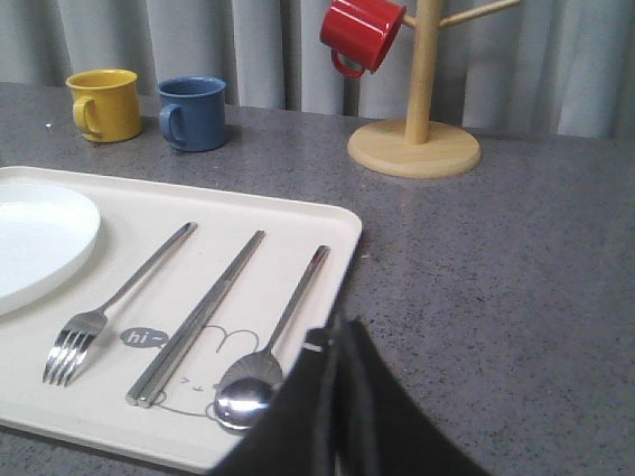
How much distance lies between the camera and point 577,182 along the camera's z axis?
1.813 ft

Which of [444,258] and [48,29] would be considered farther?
[48,29]

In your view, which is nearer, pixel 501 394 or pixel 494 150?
pixel 501 394

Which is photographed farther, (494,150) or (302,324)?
(494,150)

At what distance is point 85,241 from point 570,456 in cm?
35.8

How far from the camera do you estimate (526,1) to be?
0.613 metres

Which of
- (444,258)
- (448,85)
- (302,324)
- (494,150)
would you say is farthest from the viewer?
(448,85)

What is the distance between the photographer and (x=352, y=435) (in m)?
0.081

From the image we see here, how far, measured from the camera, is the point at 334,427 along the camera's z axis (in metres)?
0.087

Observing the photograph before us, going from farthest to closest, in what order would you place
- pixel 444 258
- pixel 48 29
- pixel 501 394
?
pixel 48 29
pixel 444 258
pixel 501 394

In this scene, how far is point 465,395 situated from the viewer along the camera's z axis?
1.046 feet

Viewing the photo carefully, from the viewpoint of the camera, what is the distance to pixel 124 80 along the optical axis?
2.196 ft

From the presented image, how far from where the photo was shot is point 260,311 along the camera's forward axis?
1.247 feet

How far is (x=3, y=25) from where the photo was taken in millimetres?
798

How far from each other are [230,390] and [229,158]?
1.106 feet

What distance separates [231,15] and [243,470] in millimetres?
756

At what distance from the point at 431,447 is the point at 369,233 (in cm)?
39.9

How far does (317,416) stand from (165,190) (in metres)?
0.466

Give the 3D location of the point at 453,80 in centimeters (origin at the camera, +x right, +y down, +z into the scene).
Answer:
(17.1, -20.0, 68.9)

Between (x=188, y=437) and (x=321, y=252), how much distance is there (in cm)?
18.2

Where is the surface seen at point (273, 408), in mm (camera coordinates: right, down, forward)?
(-6, 25, 83)

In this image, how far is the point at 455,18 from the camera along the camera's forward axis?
53.4 centimetres

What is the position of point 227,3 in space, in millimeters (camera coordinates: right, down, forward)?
(-120, -315, 737)
